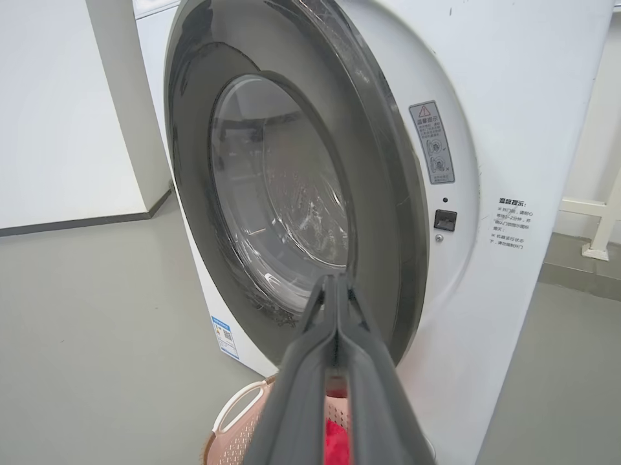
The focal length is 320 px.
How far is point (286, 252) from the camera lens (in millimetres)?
540

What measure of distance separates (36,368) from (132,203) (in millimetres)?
1151

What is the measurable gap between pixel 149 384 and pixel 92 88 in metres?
1.498

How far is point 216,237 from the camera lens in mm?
548

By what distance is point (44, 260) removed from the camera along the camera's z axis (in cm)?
146.8

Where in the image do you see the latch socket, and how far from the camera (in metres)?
(445, 219), 0.346 metres

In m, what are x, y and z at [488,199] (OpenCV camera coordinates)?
(0.167, -0.031, 0.295)

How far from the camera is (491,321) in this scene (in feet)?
1.090

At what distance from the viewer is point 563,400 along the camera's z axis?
0.621m

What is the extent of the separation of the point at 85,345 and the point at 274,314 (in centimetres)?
71.5

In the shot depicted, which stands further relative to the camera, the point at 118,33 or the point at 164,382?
the point at 118,33

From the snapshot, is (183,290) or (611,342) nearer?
(611,342)

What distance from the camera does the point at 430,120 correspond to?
32.1 cm

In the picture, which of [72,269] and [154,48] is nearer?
[154,48]

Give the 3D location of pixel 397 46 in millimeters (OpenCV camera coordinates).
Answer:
(83, -178, 315)

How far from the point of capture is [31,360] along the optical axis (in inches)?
33.74

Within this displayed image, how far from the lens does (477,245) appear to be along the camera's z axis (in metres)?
0.314

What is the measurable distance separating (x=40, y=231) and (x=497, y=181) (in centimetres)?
223.5
